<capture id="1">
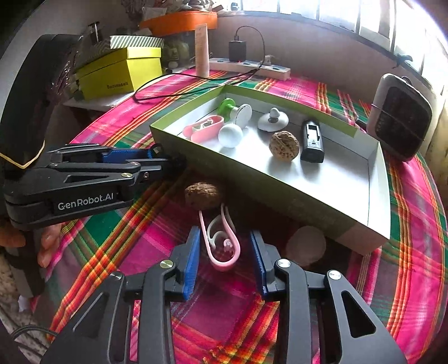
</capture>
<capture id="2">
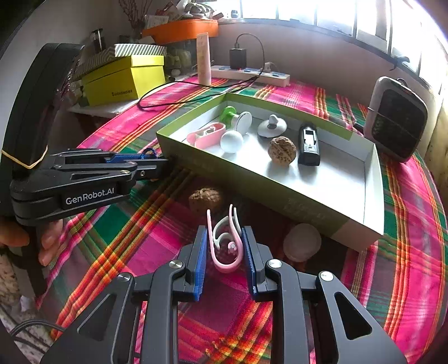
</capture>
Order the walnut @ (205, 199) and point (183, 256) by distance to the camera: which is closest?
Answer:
point (183, 256)
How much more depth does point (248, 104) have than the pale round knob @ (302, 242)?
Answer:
13.0 cm
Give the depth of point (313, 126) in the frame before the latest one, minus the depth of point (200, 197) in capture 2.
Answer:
4.5 cm
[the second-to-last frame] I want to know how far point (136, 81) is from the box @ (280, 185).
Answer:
44.7 cm
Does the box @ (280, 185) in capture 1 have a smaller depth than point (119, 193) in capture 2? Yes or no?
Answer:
no
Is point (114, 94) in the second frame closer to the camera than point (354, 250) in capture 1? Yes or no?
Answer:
no
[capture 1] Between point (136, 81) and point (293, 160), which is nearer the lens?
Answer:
point (293, 160)
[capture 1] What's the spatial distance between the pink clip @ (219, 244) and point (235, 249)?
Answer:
1.2 cm
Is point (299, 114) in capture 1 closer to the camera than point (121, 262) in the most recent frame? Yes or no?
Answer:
no
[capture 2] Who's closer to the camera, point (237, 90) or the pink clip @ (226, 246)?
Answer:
the pink clip @ (226, 246)
